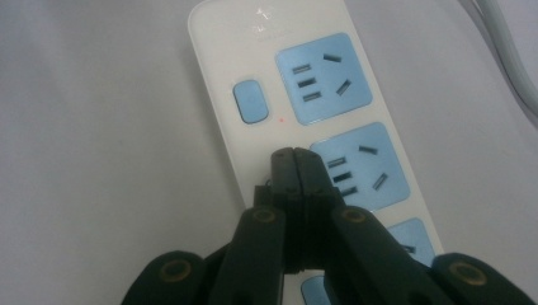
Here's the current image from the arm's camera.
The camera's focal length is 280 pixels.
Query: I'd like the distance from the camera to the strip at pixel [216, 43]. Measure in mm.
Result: The camera is separated from the strip at pixel [216, 43] by 117mm.
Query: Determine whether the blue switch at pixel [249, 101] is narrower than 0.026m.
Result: yes
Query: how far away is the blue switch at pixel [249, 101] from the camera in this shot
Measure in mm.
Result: In this image, the depth of the blue switch at pixel [249, 101] is roughly 115mm.
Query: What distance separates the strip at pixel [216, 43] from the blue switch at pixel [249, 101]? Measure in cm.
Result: Measured point to point, the strip at pixel [216, 43] and the blue switch at pixel [249, 101] are 3cm apart.
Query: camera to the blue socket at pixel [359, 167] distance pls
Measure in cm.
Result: In this image, the depth of the blue socket at pixel [359, 167] is roughly 11cm.
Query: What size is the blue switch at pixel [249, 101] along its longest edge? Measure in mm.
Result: The maximum extent of the blue switch at pixel [249, 101] is roughly 18mm.
